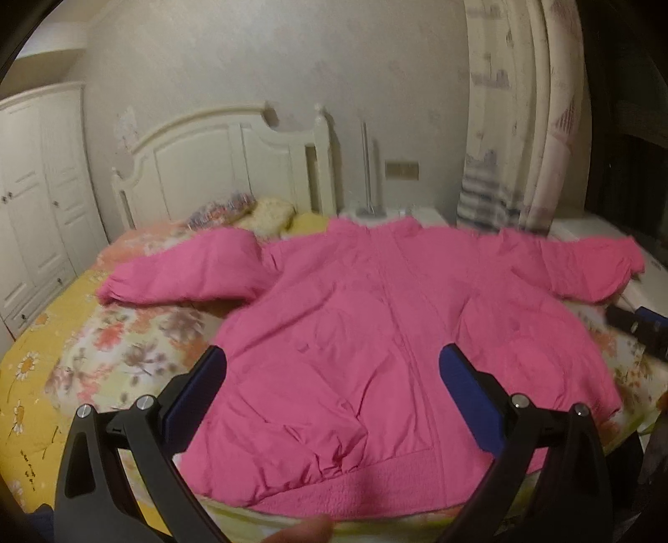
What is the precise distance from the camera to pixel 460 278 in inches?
16.44

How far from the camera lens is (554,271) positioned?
1.314ft

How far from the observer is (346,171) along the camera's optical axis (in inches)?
48.49

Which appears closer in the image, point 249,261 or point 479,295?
point 479,295

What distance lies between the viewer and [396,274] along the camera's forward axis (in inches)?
18.04

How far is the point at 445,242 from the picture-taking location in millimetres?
539

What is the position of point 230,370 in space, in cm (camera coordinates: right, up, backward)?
(-12.6, -11.6, -28.4)

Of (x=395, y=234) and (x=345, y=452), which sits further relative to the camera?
(x=395, y=234)

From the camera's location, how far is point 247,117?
3.478ft

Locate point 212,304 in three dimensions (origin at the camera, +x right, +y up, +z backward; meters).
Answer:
(-0.211, -0.051, -0.415)

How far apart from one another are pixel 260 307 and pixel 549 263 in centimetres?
60.2

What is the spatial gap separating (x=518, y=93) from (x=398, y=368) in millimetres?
980

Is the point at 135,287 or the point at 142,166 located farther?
the point at 142,166

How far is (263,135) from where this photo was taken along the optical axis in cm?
111.6

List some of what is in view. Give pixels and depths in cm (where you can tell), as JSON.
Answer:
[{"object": "bed", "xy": [54, 364]}, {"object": "pink padded jacket", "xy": [376, 347], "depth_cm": 30.4}]

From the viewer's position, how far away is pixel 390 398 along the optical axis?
239mm

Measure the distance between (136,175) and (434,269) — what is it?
1795 millimetres

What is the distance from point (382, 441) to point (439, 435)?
0.05 metres
